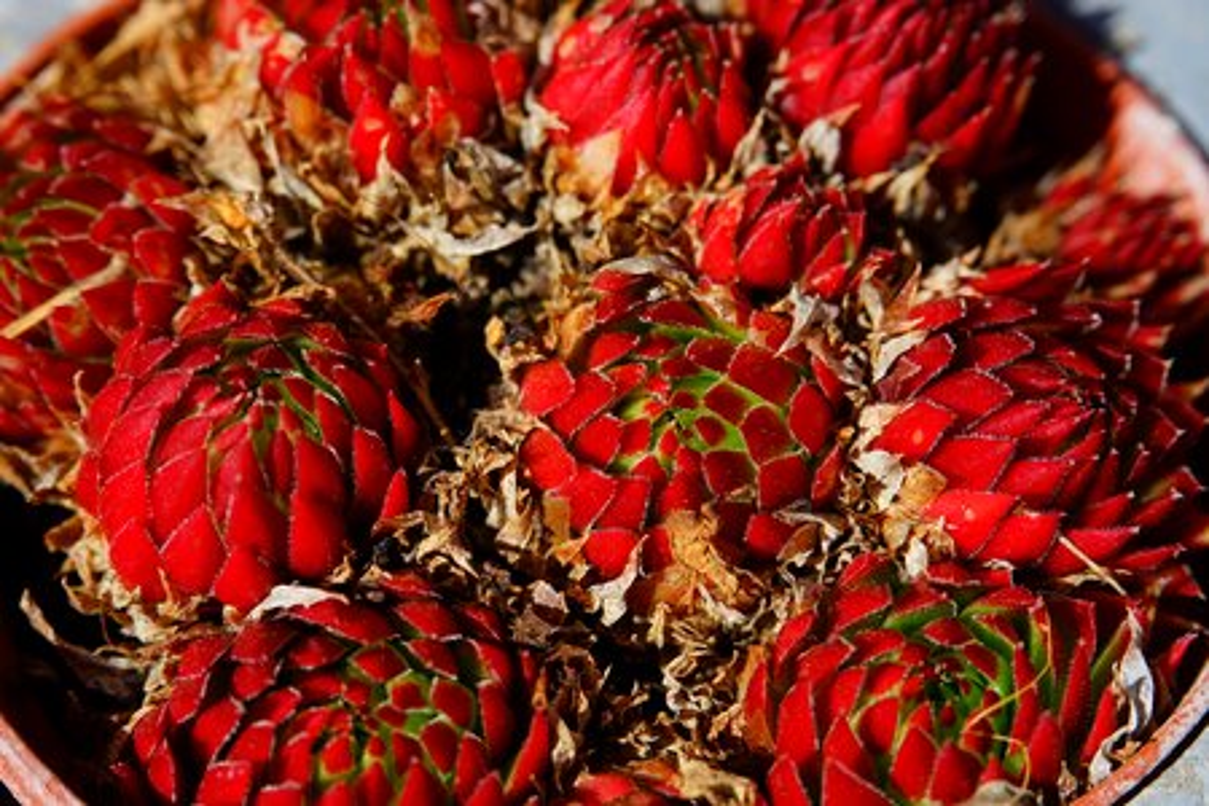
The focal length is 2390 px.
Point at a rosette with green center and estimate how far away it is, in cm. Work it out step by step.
Position in the image: (243, 452)
Opposite edges: (90, 517), (401, 388)
Size in pixels = √((401 − 90)² + (517 − 388)²) = 337 px
Actual size ≈ 4.0 cm
Distance from the camera = focal length × actual size ÷ size in pixels = 2390 × 4.0 ÷ 337 = 28.4 cm
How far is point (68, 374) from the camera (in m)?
0.315
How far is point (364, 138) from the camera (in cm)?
31.2
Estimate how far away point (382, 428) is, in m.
0.290
